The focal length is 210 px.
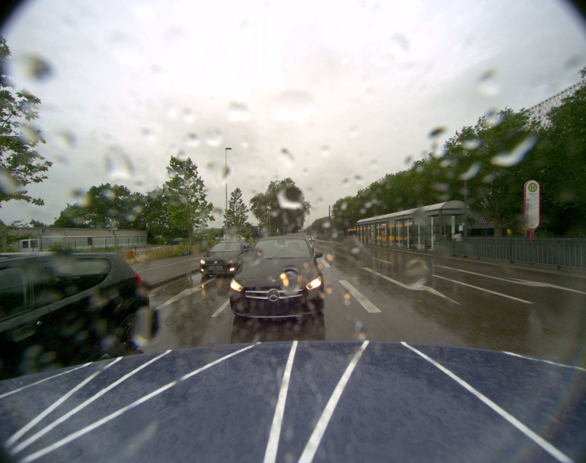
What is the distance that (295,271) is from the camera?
13.5 feet

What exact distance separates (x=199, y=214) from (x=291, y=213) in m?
41.3

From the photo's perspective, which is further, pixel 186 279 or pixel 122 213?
pixel 122 213

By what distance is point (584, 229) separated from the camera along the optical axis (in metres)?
34.0

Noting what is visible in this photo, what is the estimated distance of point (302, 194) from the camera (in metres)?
65.7

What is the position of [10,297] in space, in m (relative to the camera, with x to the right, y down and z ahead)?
(-2.38, 0.56, 1.80)

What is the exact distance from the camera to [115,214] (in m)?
59.6

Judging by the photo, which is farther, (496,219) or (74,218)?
(74,218)

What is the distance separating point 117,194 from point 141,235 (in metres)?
14.1

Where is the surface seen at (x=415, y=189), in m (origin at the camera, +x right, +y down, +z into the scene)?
(23.06, -7.80, 39.46)

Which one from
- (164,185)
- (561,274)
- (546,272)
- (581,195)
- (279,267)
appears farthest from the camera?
(581,195)

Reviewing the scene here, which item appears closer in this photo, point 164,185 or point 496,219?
point 164,185

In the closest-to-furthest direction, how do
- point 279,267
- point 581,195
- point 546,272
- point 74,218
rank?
point 279,267 < point 546,272 < point 581,195 < point 74,218

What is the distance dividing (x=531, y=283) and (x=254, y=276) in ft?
26.9

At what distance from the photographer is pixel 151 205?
57.1 m

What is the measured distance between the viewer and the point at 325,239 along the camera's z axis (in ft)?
180

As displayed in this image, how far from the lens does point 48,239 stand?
33.9 metres

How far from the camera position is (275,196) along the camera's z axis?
55787mm

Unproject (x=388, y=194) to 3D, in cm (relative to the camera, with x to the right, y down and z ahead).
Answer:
(2502, -968, 5508)

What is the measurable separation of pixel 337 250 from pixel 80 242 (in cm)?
4692

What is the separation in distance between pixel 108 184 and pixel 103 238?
23664 millimetres

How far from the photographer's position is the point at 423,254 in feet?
44.5

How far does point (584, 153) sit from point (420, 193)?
843 inches
